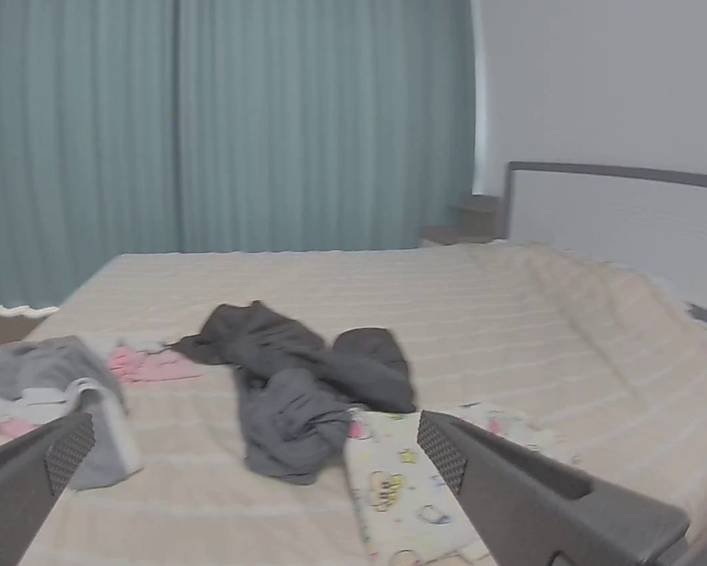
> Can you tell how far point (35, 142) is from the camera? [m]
The camera is 1.189 m from point (35, 142).
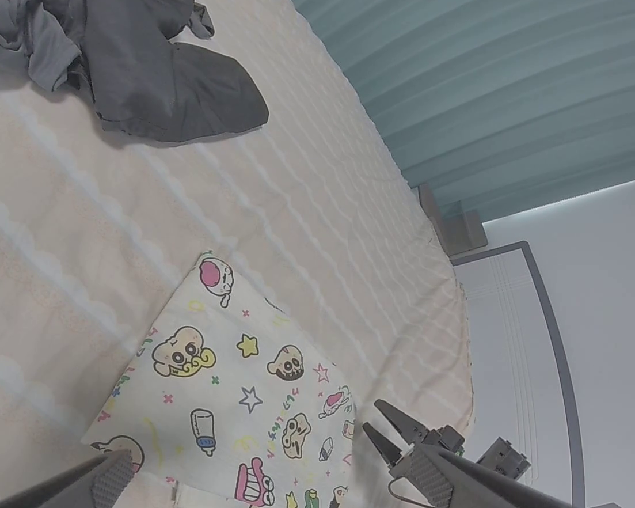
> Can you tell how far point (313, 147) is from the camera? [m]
The camera is 0.617 m from point (313, 147).
